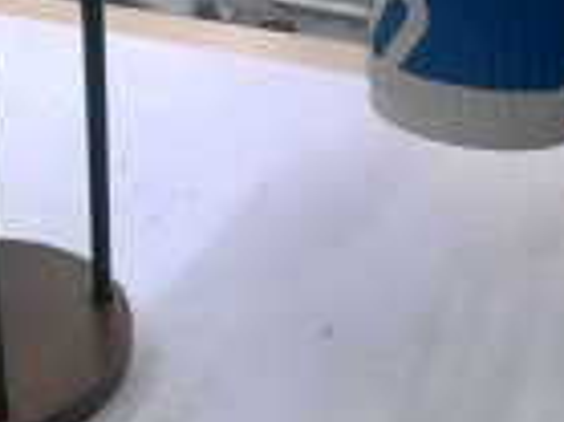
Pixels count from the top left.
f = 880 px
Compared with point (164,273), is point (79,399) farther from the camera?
No
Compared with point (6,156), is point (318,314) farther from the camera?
No
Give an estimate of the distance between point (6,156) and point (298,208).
0.145 m
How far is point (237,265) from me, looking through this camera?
0.354 m
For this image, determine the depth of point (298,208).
0.401 m
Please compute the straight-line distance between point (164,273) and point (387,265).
0.091 m
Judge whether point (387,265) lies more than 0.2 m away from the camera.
Yes
